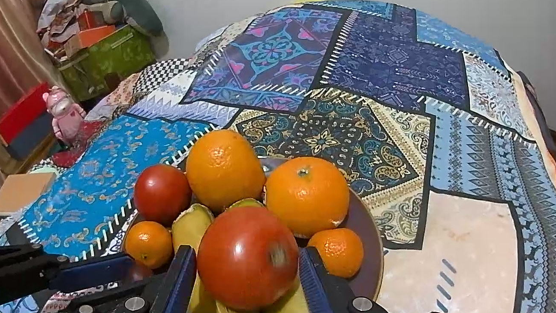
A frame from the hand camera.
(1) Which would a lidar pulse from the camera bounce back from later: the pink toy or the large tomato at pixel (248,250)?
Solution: The pink toy.
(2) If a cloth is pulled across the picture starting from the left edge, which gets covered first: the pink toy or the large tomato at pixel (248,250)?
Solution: The pink toy.
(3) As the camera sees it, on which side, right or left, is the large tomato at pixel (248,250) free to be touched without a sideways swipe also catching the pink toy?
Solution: Right.
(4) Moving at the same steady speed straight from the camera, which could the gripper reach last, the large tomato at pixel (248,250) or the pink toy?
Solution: The pink toy.
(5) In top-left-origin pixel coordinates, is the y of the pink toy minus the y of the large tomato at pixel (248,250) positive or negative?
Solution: Negative.
